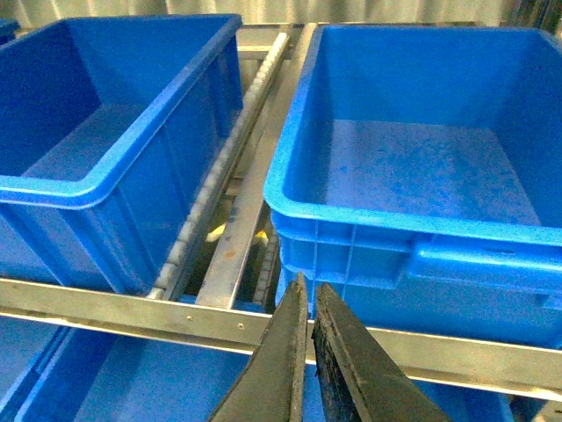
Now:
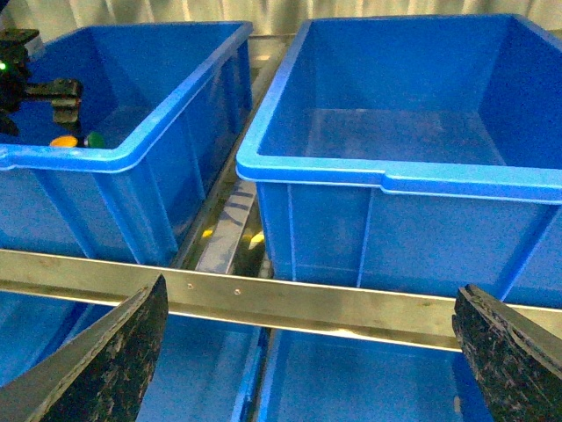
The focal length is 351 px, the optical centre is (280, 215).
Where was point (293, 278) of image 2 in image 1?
hidden
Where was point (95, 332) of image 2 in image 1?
on the gripper
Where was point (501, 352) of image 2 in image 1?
on the gripper
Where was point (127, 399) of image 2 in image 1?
on the gripper
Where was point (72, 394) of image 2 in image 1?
on the gripper
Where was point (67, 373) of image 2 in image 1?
on the gripper
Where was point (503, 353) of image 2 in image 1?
on the gripper
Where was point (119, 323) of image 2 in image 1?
on the gripper
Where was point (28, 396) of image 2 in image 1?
on the gripper
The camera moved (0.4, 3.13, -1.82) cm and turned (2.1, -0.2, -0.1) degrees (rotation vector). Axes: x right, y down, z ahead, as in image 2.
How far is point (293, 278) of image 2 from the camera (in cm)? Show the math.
In image 1: hidden, so can't triangulate
Depth ≈ 38.2 cm
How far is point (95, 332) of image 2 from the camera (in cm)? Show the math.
In image 1: it moves with the camera, so can't triangulate
Depth ≈ 7.4 cm
